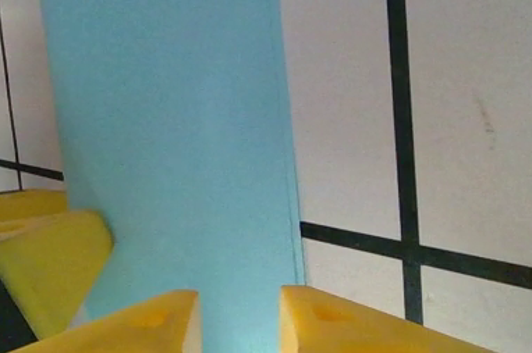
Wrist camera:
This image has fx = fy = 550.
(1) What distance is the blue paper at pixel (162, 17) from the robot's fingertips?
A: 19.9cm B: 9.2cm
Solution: B
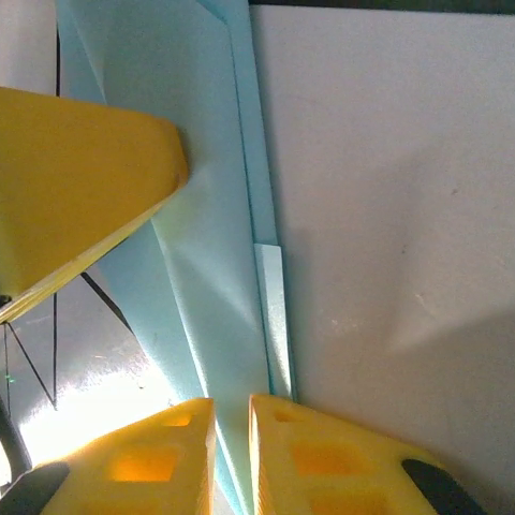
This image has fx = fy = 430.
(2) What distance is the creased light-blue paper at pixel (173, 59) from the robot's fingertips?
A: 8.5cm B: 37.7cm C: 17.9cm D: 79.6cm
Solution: A
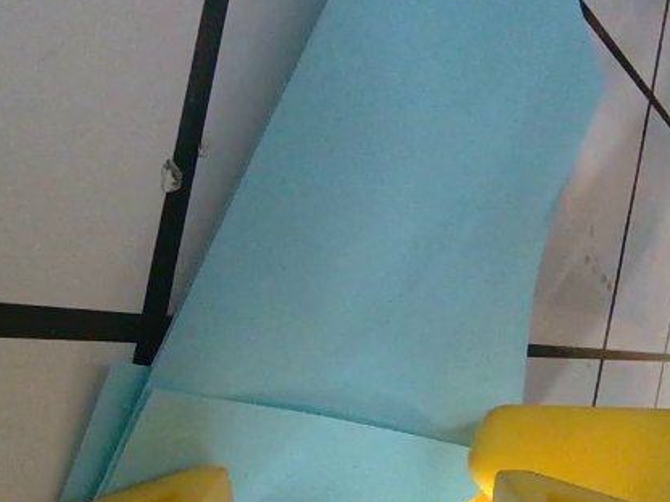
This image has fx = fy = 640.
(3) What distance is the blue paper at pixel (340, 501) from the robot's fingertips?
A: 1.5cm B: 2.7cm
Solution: B
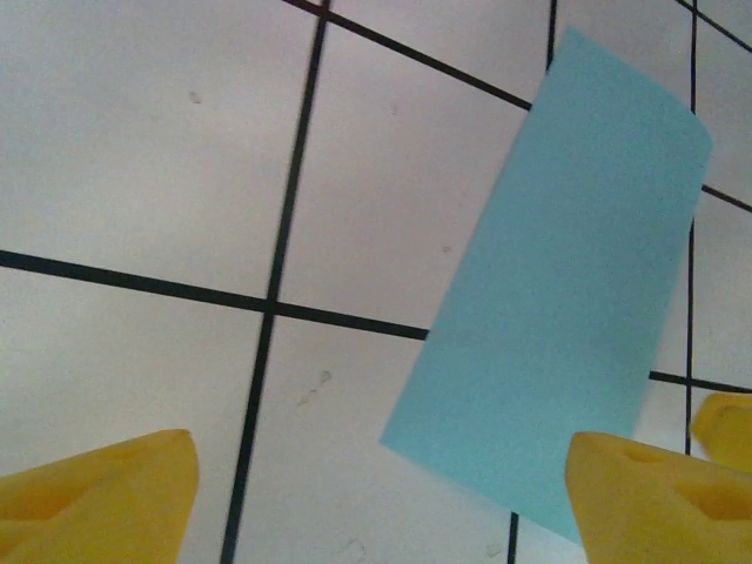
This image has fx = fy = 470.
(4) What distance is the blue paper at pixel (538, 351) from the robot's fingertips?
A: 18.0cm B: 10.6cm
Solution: B
